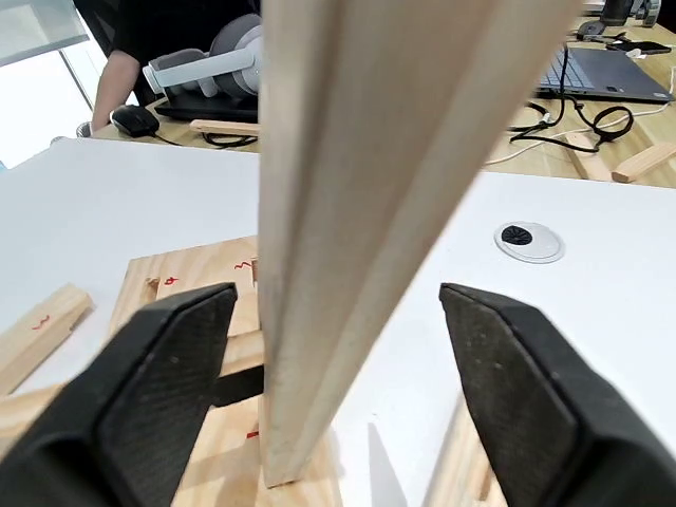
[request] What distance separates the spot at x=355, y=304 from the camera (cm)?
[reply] 6.6 centimeters
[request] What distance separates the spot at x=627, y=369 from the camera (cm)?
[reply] 20.2 centimeters
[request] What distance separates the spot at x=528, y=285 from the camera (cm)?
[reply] 25.4 centimeters
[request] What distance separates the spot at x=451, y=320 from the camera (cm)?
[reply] 9.2 centimeters
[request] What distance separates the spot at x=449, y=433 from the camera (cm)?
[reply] 18.7 centimeters
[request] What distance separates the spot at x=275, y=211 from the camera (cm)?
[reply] 6.1 centimeters
